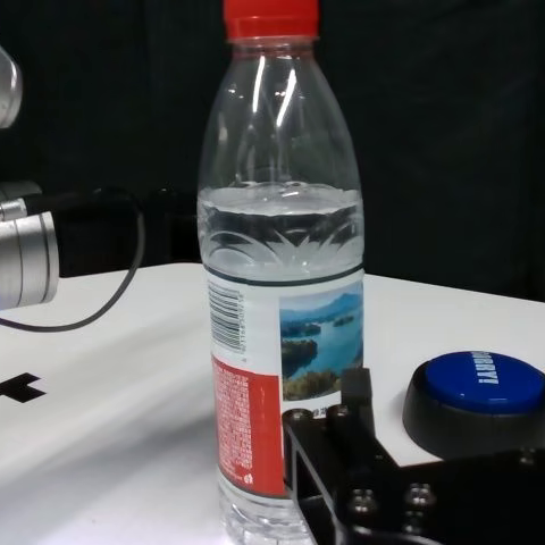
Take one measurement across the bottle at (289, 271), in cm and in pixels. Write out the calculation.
Actual size ≈ 5.8 cm
Edge pixels: (207, 271), (362, 271)
Size in pixels = 362 - 207 = 155 px
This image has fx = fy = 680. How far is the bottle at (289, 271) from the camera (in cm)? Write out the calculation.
Distance = focal length * actual size / size in pixels = 680 * 5.8 / 155 = 25.4 cm
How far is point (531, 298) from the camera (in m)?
0.63
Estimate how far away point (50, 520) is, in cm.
31.3
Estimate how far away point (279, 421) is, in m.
0.26
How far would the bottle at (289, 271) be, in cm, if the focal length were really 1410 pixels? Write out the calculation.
Distance = focal length * actual size / size in pixels = 1410 * 5.8 / 155 = 52.8 cm
